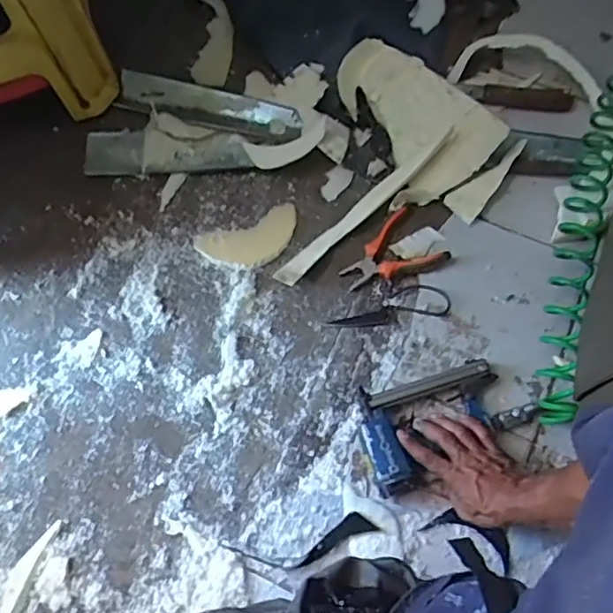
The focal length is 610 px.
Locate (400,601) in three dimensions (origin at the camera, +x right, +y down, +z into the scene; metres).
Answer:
(0.081, 0.256, 0.526)

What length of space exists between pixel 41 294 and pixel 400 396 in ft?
1.746

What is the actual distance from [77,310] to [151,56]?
1.600ft

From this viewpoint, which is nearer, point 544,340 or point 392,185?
point 544,340

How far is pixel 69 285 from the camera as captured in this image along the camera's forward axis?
0.888 m

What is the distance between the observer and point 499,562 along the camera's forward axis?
758 millimetres

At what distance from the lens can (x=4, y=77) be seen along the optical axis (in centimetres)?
85.1

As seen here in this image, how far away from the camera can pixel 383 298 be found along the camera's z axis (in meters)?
0.909

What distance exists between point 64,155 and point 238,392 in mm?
468

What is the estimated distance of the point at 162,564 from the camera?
75.5 centimetres

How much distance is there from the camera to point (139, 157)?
0.951 metres

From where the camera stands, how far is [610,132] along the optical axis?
99.6 cm

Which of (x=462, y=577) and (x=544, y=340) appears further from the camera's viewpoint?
(x=544, y=340)

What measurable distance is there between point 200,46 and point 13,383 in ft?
2.020

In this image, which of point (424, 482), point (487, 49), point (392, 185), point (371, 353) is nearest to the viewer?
point (424, 482)

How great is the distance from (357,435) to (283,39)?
65.1cm

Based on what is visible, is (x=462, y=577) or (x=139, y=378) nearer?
(x=462, y=577)

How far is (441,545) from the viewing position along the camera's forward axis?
76.2cm

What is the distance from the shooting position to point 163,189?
0.947 metres

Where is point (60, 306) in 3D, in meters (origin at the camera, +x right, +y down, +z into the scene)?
(-0.355, 0.001, 0.877)

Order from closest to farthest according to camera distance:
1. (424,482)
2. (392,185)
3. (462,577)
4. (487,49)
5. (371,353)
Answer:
(462,577) → (424,482) → (371,353) → (392,185) → (487,49)

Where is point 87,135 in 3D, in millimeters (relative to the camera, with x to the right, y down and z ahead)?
(-348, -272, 967)

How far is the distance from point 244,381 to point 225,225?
24.6 centimetres
